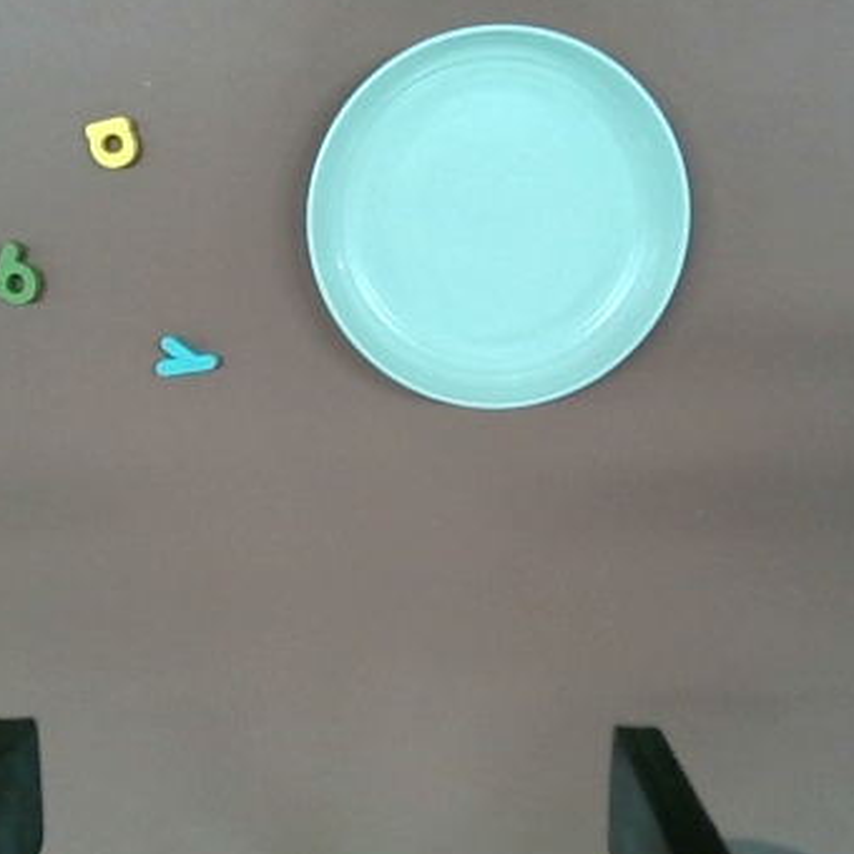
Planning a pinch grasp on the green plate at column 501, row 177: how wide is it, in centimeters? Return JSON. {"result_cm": 19.8}
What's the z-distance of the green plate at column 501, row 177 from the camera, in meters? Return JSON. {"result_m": 0.520}
